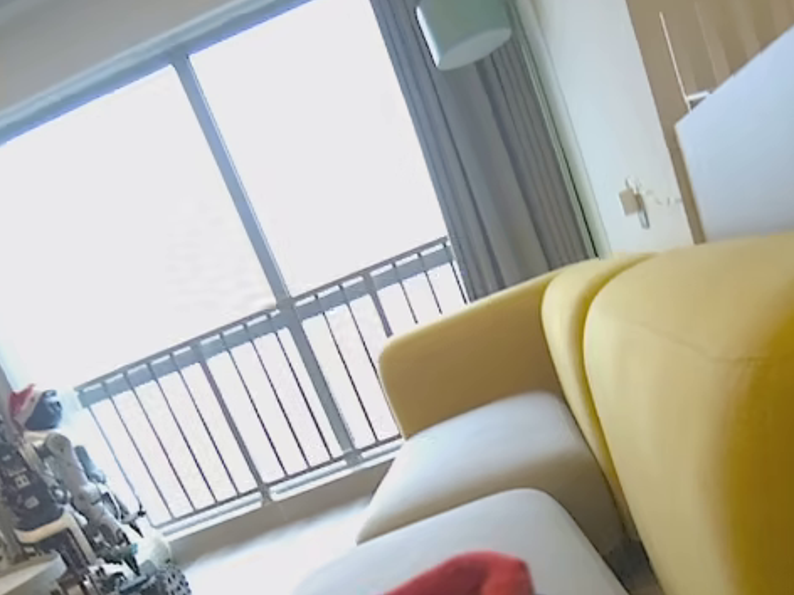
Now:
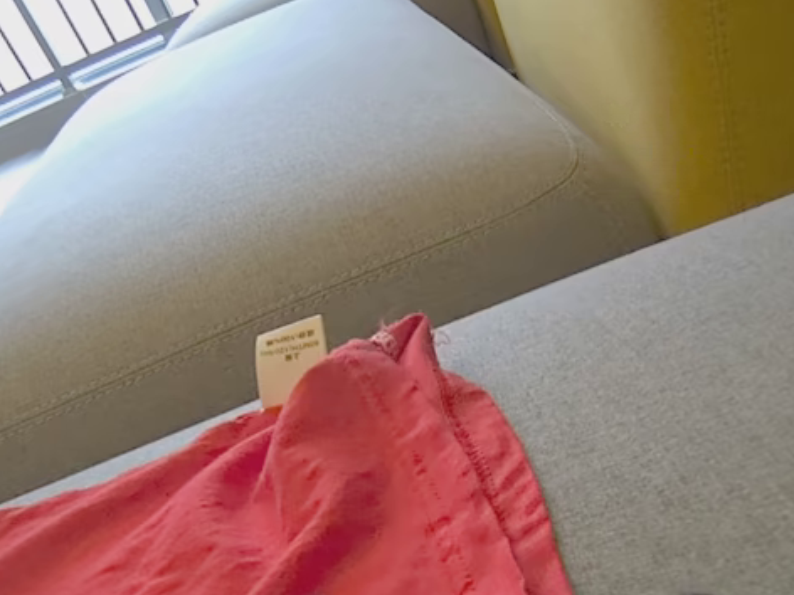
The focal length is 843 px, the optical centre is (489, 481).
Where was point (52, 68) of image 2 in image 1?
[256, 484]
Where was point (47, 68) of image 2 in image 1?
[252, 484]
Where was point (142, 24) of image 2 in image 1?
[331, 453]
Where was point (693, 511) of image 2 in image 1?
out of view
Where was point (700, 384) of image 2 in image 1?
out of view
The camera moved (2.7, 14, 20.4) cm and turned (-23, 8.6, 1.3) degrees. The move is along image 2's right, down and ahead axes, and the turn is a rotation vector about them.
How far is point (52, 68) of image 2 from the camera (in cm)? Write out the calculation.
Same point in image 1: (256, 484)
Lens distortion: too large to triangulate
Depth: about 309.1 cm
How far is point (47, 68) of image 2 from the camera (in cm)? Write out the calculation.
Same point in image 1: (252, 484)
Lens distortion: too large to triangulate
Depth: about 309.0 cm
